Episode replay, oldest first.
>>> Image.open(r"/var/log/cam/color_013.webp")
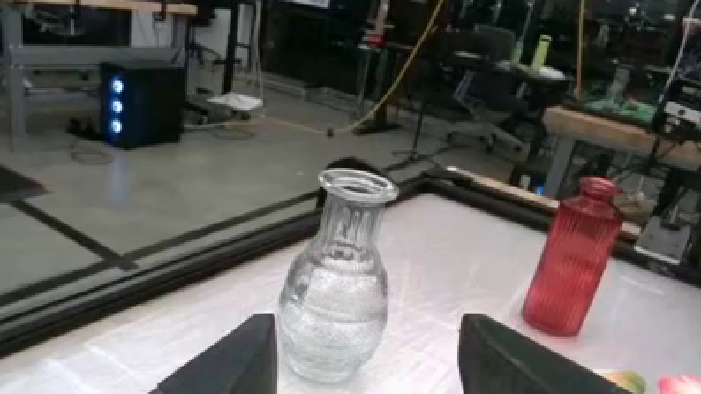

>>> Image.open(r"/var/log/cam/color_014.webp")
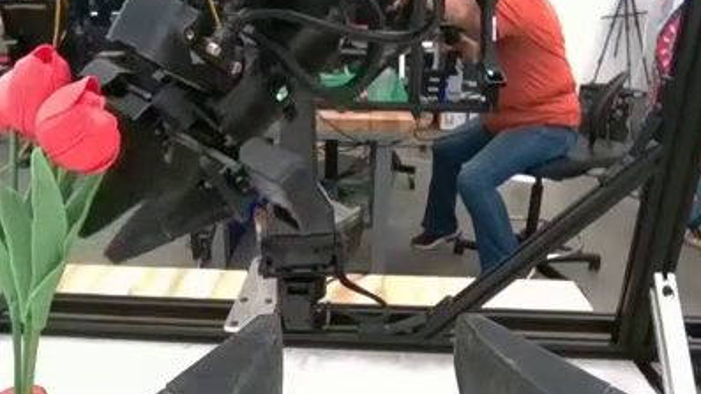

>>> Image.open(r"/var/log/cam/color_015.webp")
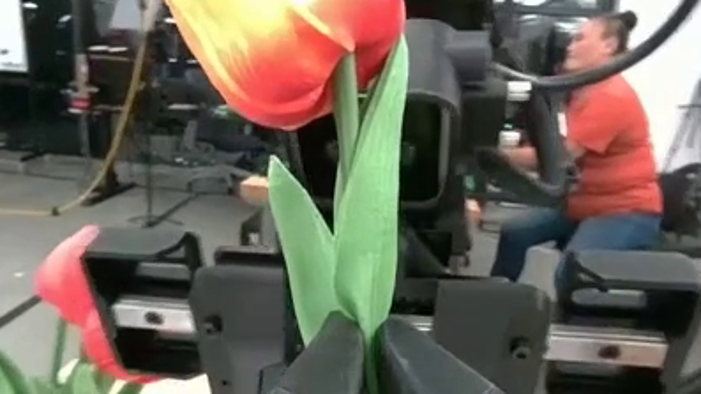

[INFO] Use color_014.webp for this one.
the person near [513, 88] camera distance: 2.12 m
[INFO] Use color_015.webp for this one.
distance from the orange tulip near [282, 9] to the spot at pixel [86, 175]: 5.14 m
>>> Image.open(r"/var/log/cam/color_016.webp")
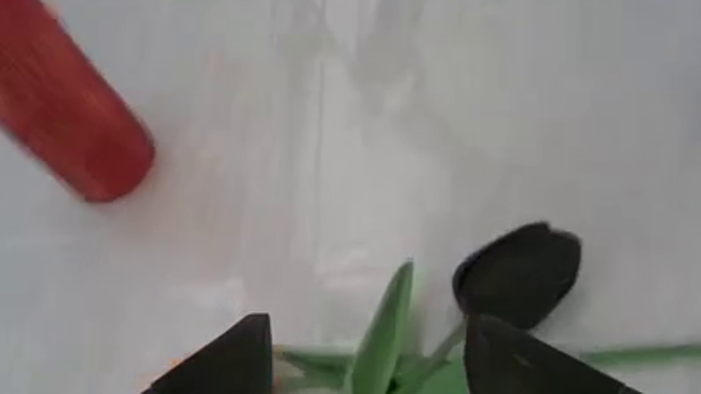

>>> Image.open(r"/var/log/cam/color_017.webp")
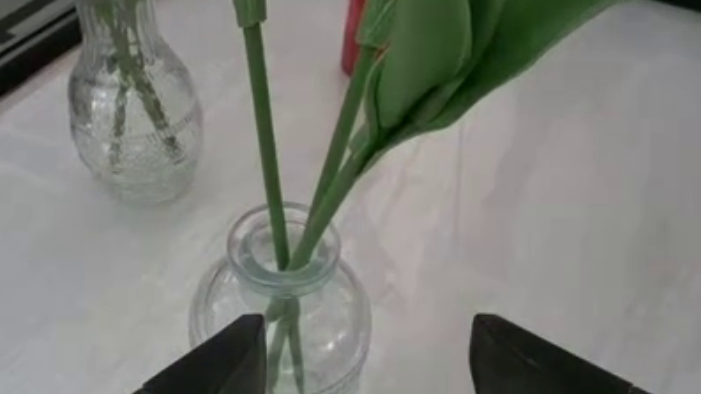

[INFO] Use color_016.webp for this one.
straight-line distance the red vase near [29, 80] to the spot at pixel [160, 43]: 0.13 m
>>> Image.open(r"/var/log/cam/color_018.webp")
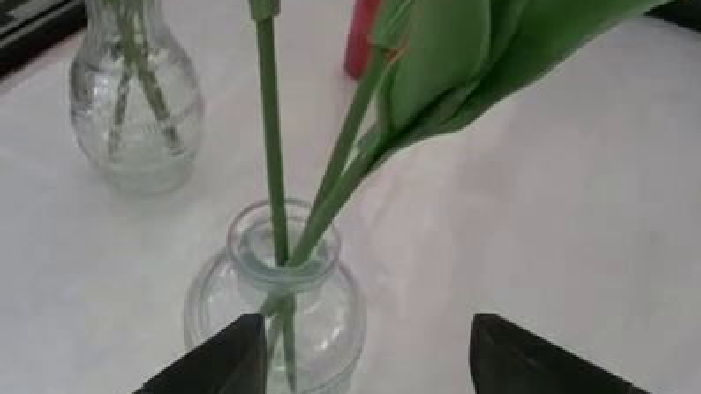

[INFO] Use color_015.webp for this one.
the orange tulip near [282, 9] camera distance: 0.09 m
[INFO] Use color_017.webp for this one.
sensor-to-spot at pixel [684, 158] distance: 0.44 m
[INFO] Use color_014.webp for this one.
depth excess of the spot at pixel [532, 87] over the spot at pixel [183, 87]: 1.76 m
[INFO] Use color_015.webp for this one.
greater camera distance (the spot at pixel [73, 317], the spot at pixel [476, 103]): the spot at pixel [73, 317]
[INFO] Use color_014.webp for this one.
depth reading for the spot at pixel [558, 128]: 2.12 m
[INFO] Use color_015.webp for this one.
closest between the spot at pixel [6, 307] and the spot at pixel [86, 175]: the spot at pixel [6, 307]
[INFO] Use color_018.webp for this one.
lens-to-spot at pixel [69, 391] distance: 0.25 m
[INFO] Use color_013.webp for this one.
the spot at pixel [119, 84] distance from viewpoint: 3.20 m
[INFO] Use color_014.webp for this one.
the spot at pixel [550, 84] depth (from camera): 2.08 m
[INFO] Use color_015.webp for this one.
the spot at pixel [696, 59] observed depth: 4.07 m
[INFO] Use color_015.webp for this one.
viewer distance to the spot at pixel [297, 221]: 0.11 m
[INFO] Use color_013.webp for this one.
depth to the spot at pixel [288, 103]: 5.18 m
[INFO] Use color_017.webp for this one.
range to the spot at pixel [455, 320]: 0.31 m
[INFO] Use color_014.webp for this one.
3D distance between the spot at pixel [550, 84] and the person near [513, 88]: 0.12 m
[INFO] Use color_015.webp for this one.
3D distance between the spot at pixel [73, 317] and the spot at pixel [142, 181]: 4.83 m
